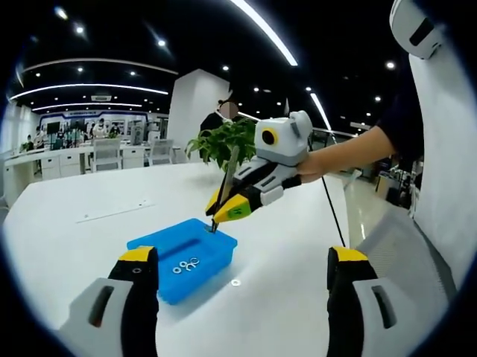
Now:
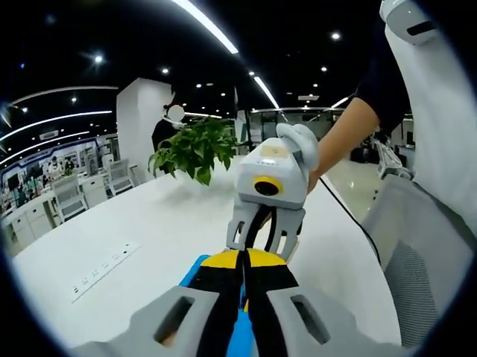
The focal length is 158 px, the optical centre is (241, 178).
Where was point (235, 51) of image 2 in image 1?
[295, 64]
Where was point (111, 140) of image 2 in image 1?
[162, 120]
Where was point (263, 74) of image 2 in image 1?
[319, 92]
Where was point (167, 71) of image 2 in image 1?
[227, 68]
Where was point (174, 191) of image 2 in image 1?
[203, 176]
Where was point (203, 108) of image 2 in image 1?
[257, 112]
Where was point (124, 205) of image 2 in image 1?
[155, 174]
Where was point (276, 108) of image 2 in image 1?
[328, 130]
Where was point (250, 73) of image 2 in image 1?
[307, 88]
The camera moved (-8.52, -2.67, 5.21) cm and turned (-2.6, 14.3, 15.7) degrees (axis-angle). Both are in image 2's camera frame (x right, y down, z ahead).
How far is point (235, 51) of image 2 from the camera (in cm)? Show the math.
In image 1: (295, 64)
Lens distortion: too large to triangulate
Estimated depth ~ 207.0 cm
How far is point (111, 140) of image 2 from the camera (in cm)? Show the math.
In image 1: (162, 120)
Lens distortion: too large to triangulate
Estimated depth ~ 396.1 cm
